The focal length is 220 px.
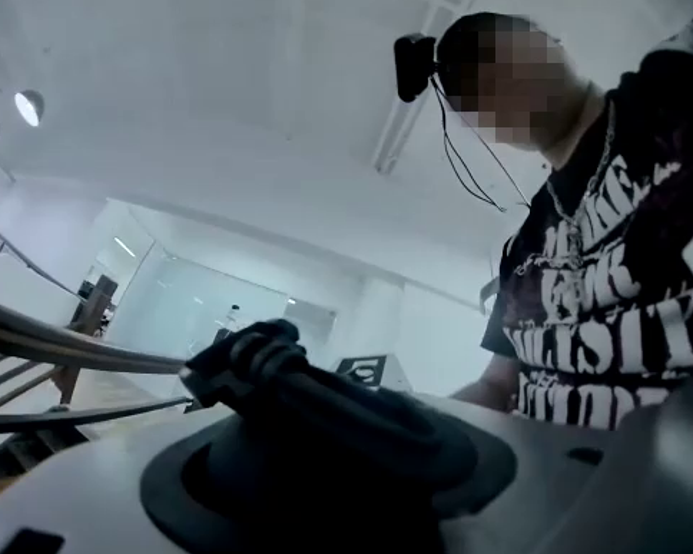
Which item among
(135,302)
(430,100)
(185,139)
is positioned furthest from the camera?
(135,302)

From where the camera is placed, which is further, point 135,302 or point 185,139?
point 135,302

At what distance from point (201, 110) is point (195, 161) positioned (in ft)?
3.179

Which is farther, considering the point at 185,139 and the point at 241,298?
the point at 241,298

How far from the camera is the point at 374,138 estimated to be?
2406mm

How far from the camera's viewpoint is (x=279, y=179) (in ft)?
7.242

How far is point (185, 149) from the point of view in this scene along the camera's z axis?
2.099m

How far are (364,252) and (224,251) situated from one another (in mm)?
2832

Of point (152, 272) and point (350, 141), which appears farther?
point (152, 272)

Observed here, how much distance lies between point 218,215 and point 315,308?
238.8cm

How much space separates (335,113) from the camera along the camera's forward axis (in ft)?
7.338

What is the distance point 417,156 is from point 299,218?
4.878 ft

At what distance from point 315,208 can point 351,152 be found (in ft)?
3.649

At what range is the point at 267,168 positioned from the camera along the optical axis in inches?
88.20

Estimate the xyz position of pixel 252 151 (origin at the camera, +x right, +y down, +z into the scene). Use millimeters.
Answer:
(-1107, -1556, 2309)

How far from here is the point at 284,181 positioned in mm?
2215

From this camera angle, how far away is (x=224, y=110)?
225.7 centimetres

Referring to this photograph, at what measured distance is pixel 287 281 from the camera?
368.1 cm

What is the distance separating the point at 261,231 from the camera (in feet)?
6.396

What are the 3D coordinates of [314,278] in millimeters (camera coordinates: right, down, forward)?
(-560, 22, 3746)

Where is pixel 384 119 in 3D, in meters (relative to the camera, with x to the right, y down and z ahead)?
(0.452, -1.792, 2.188)

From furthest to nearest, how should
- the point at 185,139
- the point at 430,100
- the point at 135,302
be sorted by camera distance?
the point at 135,302 > the point at 185,139 > the point at 430,100

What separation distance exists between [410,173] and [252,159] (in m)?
1.860
